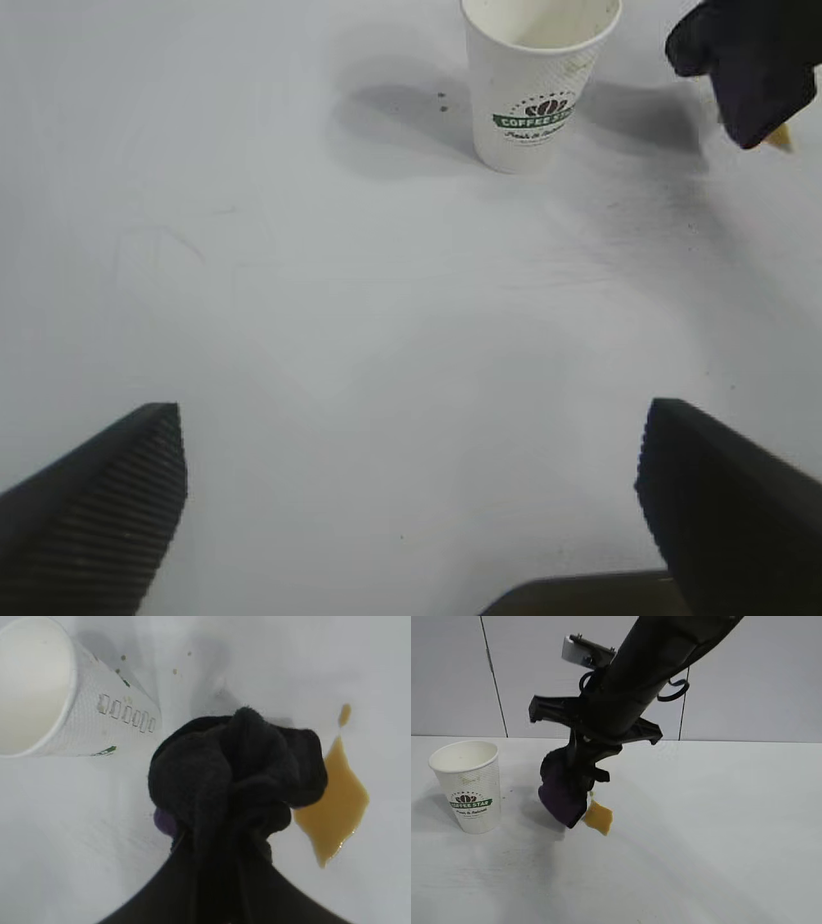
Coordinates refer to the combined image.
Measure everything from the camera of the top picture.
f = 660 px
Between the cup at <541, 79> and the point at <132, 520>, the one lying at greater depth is the cup at <541, 79>.
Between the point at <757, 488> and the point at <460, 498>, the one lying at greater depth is the point at <460, 498>.
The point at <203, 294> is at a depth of 0.405 m.
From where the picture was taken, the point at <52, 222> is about 0.429 m away.
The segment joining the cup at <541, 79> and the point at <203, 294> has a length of 0.233 m.
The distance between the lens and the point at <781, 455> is 0.357 m.
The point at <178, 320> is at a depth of 0.397 m.
